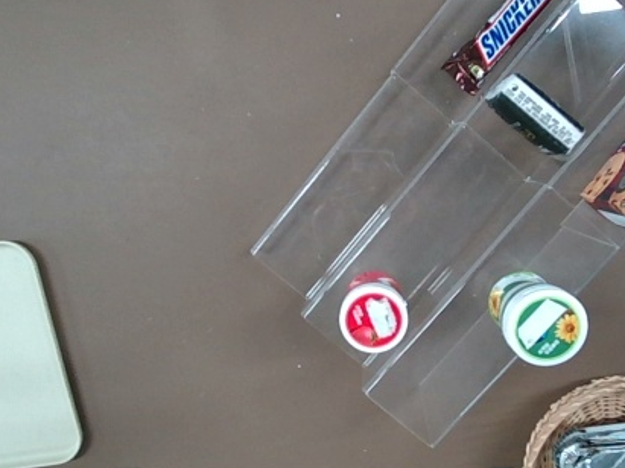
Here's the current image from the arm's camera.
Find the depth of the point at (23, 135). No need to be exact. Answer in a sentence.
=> It's 0.65 meters away.
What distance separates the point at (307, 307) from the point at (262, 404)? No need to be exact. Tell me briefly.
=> Approximately 0.13 meters.
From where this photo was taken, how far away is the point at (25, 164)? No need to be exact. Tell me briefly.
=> Roughly 0.65 meters.
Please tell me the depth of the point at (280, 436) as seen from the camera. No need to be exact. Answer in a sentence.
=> The point at (280, 436) sits about 0.66 meters away.
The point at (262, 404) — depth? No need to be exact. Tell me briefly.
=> Maybe 0.66 meters.
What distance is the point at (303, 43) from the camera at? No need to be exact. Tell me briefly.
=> Close to 0.61 meters.
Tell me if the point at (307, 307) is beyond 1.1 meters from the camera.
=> No
